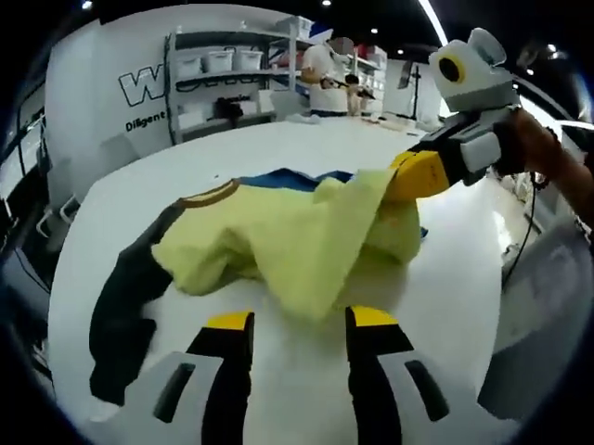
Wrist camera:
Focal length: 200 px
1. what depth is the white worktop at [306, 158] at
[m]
0.528 m.
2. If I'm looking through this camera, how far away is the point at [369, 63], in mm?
2851 mm.
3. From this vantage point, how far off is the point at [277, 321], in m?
0.167 m.
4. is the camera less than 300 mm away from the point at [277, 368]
Yes.
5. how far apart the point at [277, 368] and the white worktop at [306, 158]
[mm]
499 mm.
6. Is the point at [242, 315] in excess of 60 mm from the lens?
Yes.
